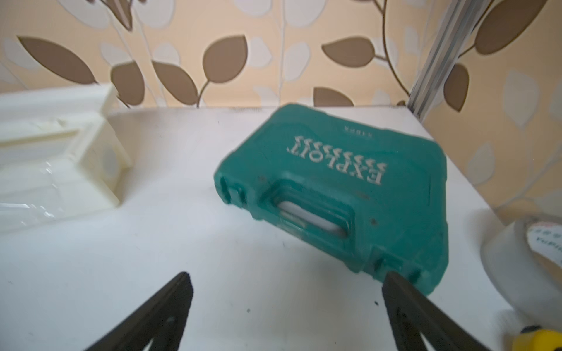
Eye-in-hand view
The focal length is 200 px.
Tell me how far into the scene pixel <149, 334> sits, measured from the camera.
It's 7 cm away.
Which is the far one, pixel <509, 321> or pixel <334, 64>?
That's pixel <334, 64>.
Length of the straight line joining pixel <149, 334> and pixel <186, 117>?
I'd say 41 cm.
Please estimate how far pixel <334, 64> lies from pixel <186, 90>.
Estimated: 33 cm.
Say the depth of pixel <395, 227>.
It's roughly 18 cm from the lens.
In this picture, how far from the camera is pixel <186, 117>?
Close to 41 cm.
